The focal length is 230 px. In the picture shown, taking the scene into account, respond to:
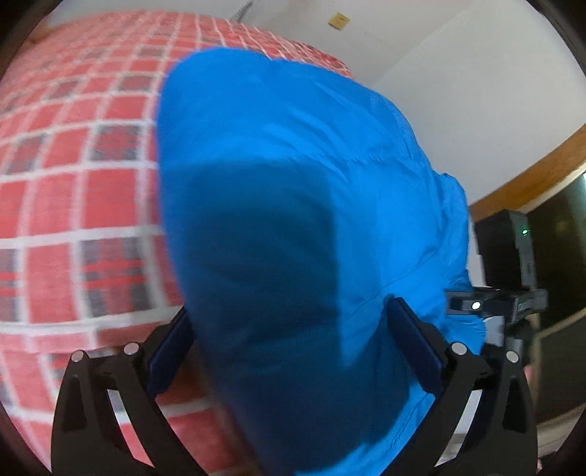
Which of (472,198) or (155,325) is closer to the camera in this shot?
(155,325)

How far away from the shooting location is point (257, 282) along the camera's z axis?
80 mm

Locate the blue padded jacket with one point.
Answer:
(293,205)

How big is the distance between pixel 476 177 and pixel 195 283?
48.99 inches

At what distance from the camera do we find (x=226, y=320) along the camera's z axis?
0.077m

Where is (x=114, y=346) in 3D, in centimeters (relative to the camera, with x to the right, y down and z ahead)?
(-8.8, 5.2, 7.4)

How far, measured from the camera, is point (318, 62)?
49.4 centimetres

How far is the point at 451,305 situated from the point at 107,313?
0.232 metres

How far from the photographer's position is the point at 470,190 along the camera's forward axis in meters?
0.860

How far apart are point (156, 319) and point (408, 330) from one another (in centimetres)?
12.3

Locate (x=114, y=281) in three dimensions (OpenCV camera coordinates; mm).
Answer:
(-93, 21, 87)

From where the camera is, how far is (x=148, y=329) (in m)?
0.089

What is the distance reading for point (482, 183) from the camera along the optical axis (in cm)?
79.7

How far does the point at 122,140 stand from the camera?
0.118 metres

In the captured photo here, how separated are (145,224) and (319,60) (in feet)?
2.228

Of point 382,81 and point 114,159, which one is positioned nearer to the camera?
point 114,159

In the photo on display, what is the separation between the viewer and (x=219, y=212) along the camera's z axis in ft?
0.268

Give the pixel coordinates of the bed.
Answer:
(73,190)

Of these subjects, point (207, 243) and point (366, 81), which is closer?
point (207, 243)
